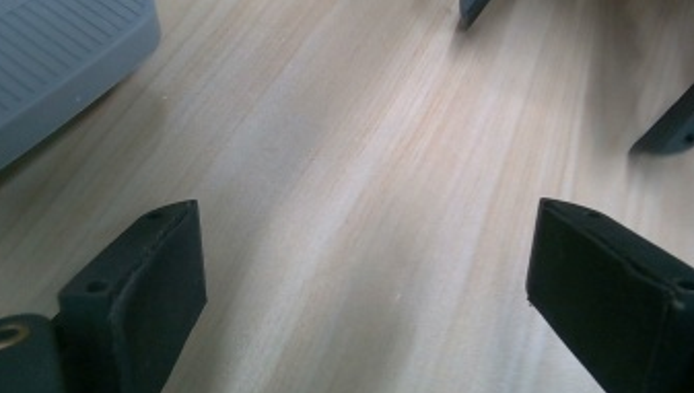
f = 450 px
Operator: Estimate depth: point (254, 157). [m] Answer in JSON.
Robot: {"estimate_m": 0.137}
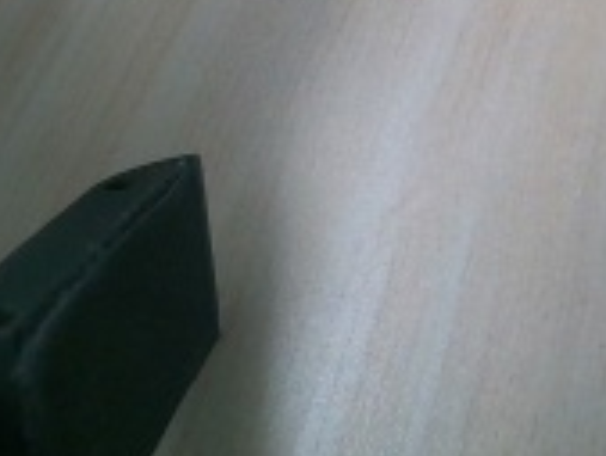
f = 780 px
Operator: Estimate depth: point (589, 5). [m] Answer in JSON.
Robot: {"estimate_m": 0.118}
